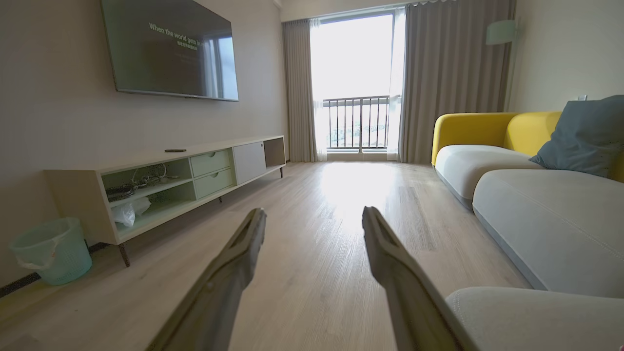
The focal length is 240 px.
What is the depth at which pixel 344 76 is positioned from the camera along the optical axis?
350.8 cm

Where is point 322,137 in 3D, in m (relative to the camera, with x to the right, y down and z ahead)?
(0.180, -0.583, 3.729)

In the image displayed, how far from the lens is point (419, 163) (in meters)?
3.26

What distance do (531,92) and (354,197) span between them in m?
2.11

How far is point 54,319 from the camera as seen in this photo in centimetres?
84.8

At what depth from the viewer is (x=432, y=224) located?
1469mm

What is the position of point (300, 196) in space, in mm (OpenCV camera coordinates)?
(-94, 183, 2105)

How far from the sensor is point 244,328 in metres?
0.79

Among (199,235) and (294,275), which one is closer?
(294,275)

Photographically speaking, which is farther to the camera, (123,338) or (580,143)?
(580,143)

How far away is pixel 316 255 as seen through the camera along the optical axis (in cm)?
120.0

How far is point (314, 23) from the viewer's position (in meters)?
3.30

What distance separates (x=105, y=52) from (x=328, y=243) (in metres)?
1.64

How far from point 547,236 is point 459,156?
1162mm

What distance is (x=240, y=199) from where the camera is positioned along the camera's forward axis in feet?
6.80

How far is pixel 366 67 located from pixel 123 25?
2.88m

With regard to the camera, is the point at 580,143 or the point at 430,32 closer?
the point at 580,143

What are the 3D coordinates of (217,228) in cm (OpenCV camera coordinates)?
(-60.1, 34.2, 153.3)

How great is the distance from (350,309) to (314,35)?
11.379ft

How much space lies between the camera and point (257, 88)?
283.4 centimetres

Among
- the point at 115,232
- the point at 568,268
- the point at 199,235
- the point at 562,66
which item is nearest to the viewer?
the point at 568,268

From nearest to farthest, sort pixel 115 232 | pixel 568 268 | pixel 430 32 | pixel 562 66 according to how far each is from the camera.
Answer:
pixel 568 268 < pixel 115 232 < pixel 562 66 < pixel 430 32

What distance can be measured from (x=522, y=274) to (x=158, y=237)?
1885mm
